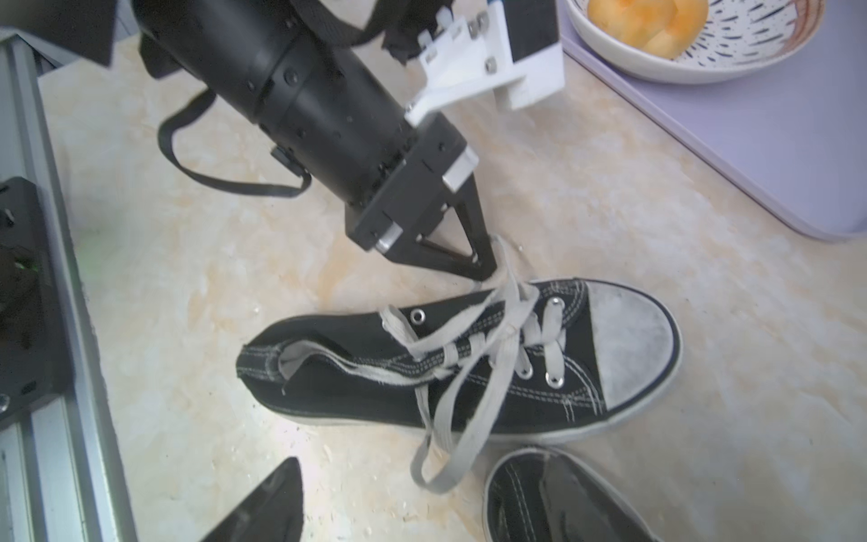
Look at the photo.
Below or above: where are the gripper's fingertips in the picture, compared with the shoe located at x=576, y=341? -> Below
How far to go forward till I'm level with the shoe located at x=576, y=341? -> 8.4 centimetres
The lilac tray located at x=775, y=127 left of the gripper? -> No
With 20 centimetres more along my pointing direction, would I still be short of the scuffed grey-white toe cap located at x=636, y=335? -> No
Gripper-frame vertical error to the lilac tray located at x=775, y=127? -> 8.6 centimetres up
